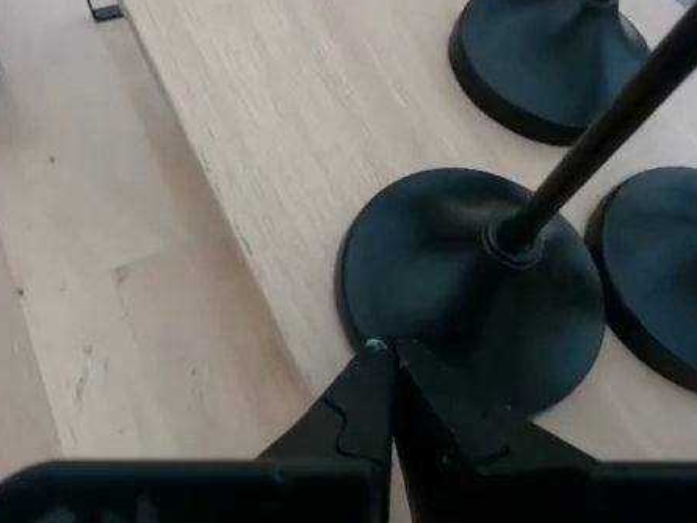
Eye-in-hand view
which nearer the spot at x=440, y=194 vs the spot at x=14, y=237: the spot at x=440, y=194
which nearer the spot at x=144, y=257 vs the spot at x=680, y=204: the spot at x=680, y=204
which nearer the spot at x=489, y=154 vs the spot at x=668, y=429: the spot at x=668, y=429
